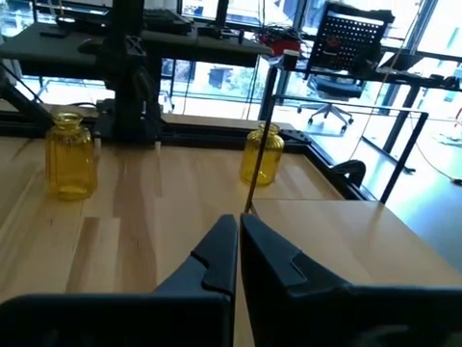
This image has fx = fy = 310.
Tip to tip, the amber-yellow vase at (70, 159) measures about 11 centimeters.
Relative to the camera, the amber-yellow vase at (70, 159) sits at a depth of 40 centimeters.
